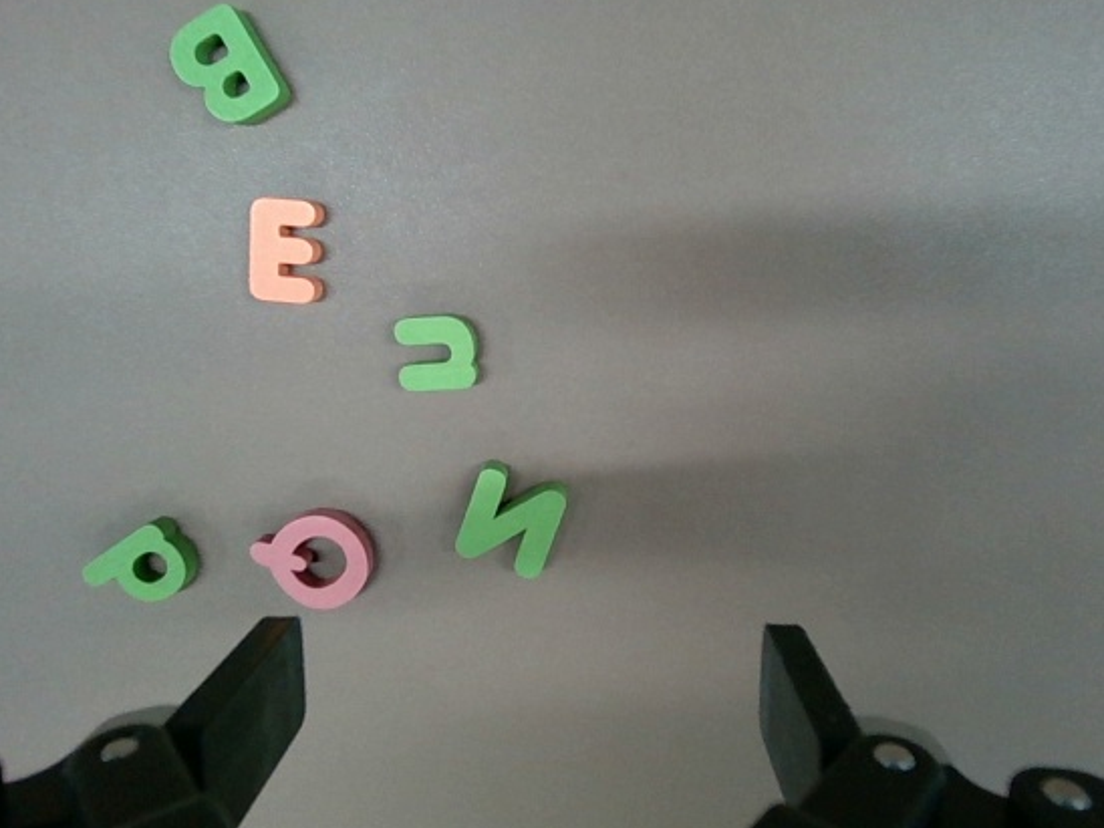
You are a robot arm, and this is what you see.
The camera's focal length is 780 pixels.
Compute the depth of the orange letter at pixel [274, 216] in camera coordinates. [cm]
23.5 centimetres.
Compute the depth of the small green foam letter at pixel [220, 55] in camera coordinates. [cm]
23.4 centimetres.
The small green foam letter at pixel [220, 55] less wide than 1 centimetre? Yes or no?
no
